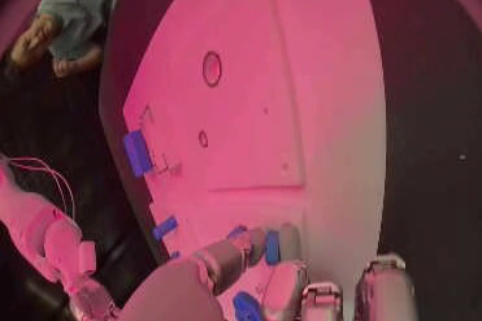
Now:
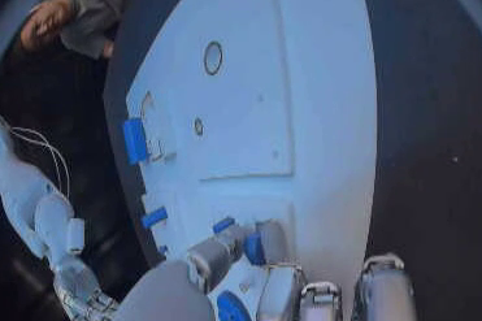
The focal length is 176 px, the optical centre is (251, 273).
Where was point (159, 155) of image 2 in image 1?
[164, 168]
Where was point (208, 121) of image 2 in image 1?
[213, 134]
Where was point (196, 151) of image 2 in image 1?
[203, 163]
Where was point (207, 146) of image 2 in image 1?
[214, 158]
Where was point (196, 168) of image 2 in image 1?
[205, 179]
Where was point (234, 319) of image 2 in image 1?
[251, 318]
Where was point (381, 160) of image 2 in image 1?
[389, 166]
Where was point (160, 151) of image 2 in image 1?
[165, 164]
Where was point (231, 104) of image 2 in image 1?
[236, 116]
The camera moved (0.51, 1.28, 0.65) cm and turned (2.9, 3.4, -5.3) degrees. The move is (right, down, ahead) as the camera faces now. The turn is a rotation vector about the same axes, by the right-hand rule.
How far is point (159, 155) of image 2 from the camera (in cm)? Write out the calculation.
Match in image 1: (164, 168)
Lens distortion: too large to triangulate
Depth by eye ≈ 18.0 cm
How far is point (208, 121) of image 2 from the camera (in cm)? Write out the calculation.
Match in image 1: (213, 134)
Lens distortion: too large to triangulate
Depth by eye ≈ 12.7 cm
